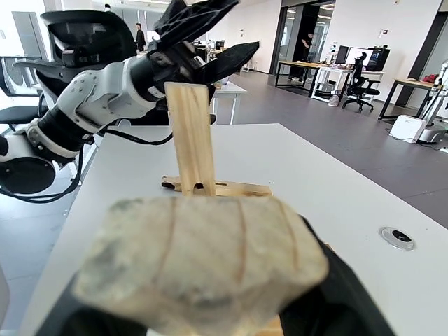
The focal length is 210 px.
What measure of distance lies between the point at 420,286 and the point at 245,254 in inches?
13.26

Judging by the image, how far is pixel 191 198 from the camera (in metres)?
0.076

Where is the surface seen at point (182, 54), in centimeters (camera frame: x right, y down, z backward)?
(-4.0, -14.0, -22.6)

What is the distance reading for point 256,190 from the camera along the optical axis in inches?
16.14

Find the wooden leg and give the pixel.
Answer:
[191,140]

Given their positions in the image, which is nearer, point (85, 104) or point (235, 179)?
point (85, 104)

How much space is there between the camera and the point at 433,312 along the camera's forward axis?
0.775 feet

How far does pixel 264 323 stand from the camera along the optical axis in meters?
0.068

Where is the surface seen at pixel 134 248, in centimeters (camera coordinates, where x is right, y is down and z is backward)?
(-2.5, 1.8, -6.3)

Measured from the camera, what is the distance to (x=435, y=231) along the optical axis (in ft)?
1.132

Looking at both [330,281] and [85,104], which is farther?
[85,104]

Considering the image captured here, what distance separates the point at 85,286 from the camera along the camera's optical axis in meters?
0.057

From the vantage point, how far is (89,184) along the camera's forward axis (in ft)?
1.465

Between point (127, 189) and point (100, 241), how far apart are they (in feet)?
1.294

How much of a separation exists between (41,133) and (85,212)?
0.147m

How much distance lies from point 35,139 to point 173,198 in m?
0.300

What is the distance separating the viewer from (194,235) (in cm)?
6.5

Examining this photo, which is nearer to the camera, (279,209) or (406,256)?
(279,209)
